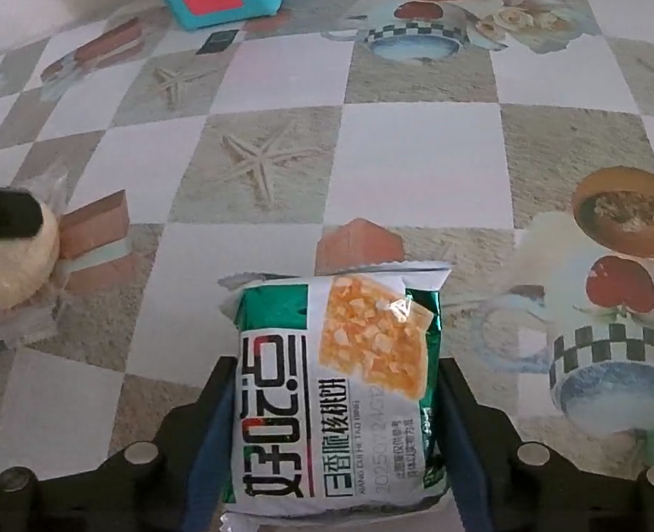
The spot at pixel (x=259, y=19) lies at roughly 23.0 cm from the camera.
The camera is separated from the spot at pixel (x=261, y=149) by 17.9 cm.
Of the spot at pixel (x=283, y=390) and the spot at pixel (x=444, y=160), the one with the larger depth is the spot at pixel (x=444, y=160).
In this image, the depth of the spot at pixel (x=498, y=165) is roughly 15.2 cm.
